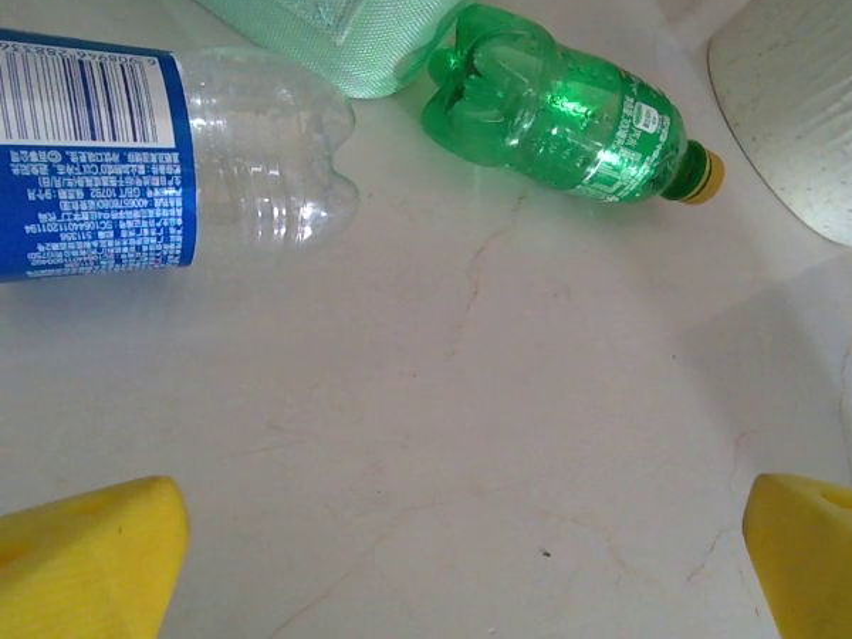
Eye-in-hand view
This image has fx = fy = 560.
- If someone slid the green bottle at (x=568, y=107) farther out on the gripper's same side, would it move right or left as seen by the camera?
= right
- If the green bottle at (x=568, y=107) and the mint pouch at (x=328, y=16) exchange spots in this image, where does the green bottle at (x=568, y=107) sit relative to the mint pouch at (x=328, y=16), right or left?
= left
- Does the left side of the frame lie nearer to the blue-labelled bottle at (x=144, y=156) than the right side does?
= yes
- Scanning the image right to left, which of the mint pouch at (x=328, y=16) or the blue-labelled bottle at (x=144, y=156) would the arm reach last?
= the blue-labelled bottle
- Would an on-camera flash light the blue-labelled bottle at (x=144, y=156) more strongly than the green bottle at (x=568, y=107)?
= yes
